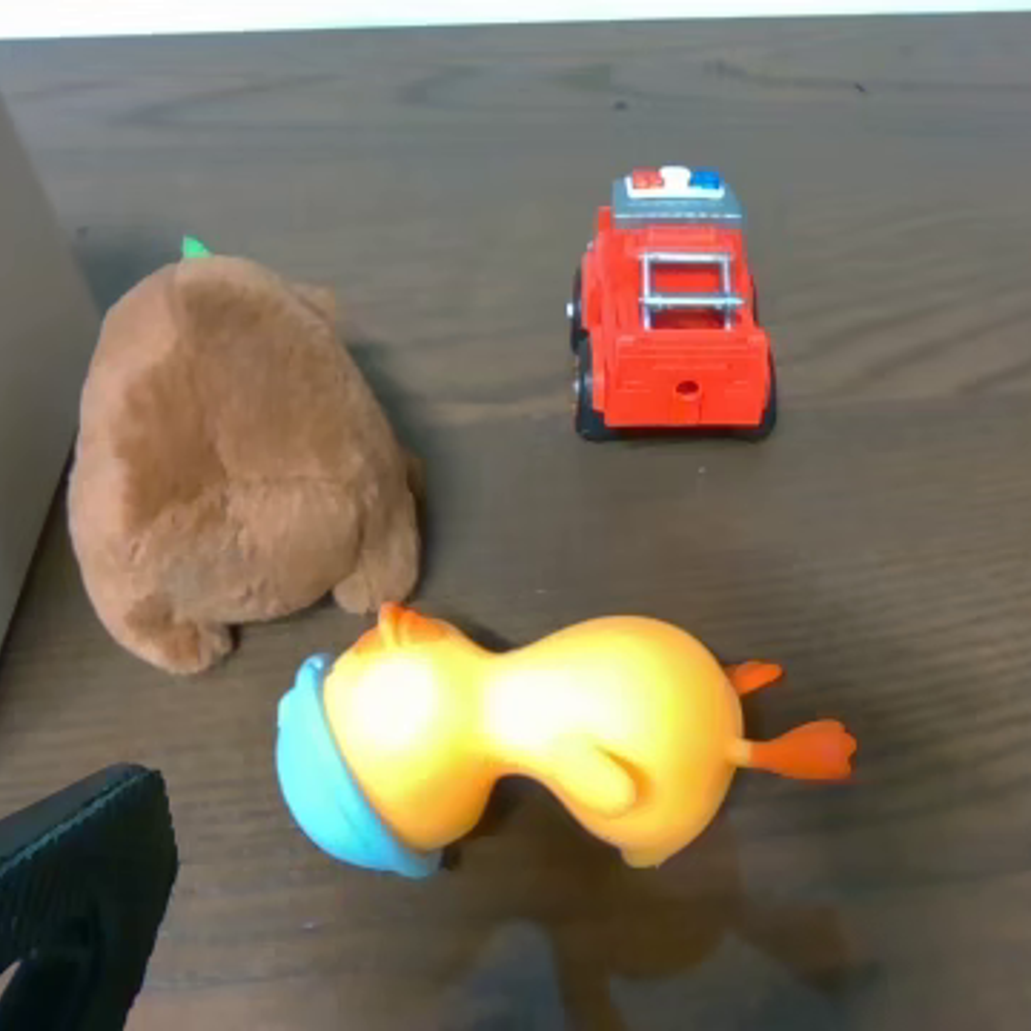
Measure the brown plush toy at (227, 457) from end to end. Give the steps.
True size ≈ 8.8 cm
Endpoints: (162, 270), (282, 613)
Size in pixels = sqrt((282 - 162)^2 + (613 - 270)^2) = 363 px
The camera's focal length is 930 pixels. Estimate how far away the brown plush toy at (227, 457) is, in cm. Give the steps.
Distance from the camera = focal length * true size / size in pixels = 930 * 8.8 / 363 = 22.5 cm
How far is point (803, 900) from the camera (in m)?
0.214
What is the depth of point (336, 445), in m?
0.224
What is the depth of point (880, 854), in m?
0.221
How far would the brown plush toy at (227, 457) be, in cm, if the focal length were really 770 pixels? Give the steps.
Distance from the camera = focal length * true size / size in pixels = 770 * 8.8 / 363 = 18.7 cm
